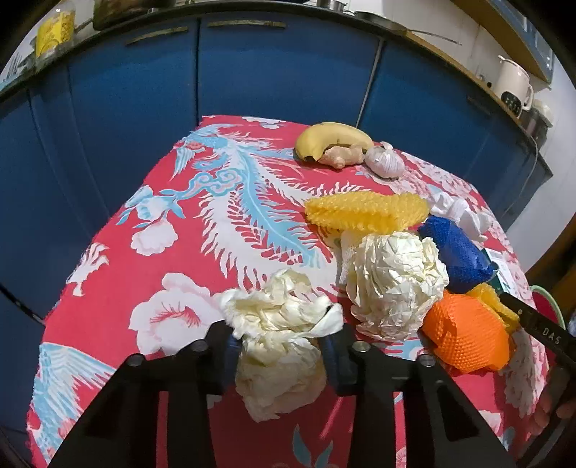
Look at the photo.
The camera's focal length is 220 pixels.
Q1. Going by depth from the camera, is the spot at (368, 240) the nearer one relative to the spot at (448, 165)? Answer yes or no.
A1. yes

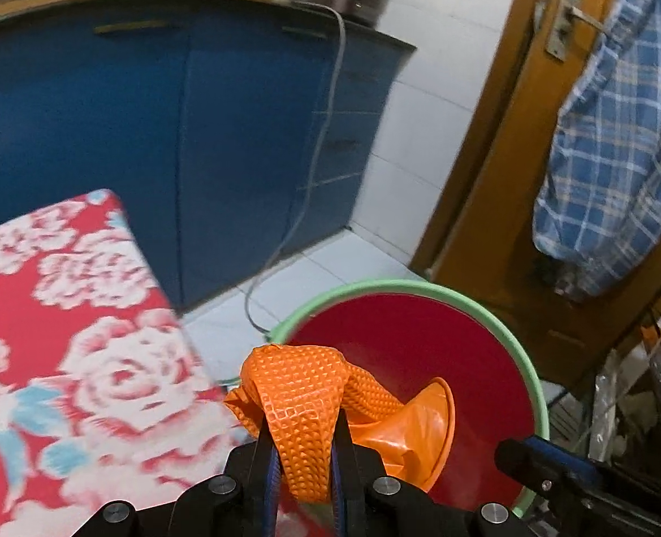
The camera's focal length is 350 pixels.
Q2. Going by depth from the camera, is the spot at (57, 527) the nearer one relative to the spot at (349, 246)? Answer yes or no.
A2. yes

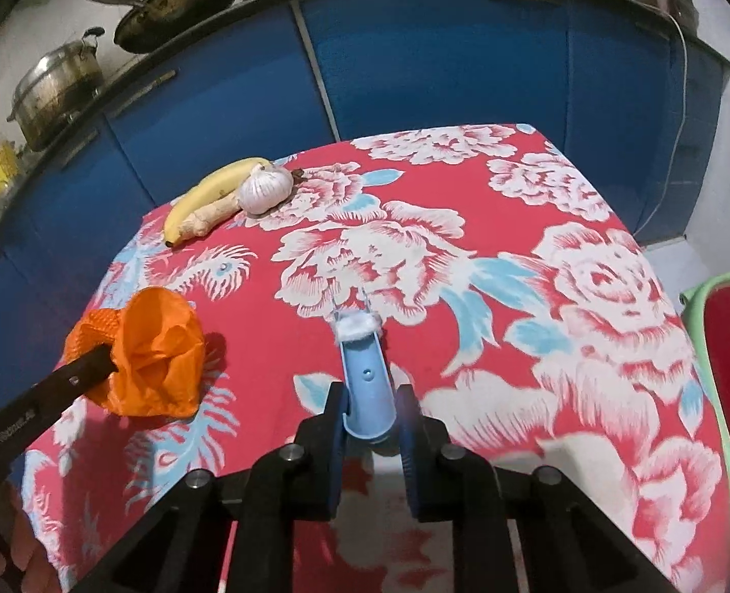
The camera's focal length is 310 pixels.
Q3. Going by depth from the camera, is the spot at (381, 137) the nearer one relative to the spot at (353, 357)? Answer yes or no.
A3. no

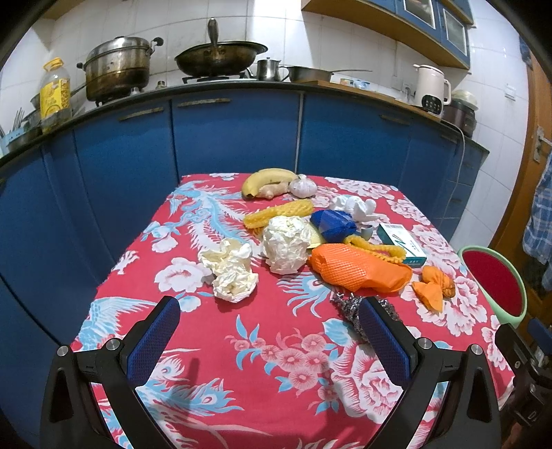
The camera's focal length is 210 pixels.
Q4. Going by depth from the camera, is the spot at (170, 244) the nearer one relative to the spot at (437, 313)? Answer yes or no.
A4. no

